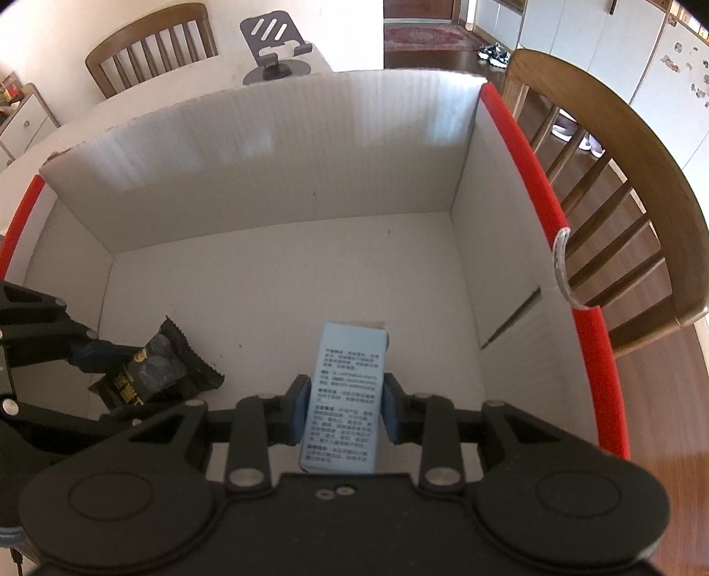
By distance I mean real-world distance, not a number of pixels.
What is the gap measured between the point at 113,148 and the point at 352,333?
0.172 m

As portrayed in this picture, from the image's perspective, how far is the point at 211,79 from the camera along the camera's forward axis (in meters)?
0.351

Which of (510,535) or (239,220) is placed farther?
(239,220)

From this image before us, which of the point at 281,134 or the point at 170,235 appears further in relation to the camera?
the point at 170,235

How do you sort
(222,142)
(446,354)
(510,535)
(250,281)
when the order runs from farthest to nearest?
(250,281), (446,354), (222,142), (510,535)

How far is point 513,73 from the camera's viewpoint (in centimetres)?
39.4

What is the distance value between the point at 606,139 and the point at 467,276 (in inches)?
13.88

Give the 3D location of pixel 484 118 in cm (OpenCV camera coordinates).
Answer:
(6.3, -8.3, 13.9)

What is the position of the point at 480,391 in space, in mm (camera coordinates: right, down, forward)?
(72, 58, 174)

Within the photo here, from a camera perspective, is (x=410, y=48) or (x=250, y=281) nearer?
(x=250, y=281)

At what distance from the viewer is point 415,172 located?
0.192 meters

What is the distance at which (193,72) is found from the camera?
372 mm

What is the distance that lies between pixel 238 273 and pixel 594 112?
0.480m

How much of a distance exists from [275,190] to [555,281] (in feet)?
0.541

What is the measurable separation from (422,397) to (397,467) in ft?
0.267

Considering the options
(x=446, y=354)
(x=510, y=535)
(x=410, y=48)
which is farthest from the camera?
(x=410, y=48)

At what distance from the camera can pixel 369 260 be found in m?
0.213

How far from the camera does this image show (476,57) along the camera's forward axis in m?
1.792

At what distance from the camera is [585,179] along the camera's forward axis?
39.2cm

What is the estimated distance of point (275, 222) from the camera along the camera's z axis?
0.226 m

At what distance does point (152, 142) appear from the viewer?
14.8cm

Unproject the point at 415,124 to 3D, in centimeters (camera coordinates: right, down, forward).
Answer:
(3.3, -8.7, 16.0)

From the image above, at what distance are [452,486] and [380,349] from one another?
0.288ft
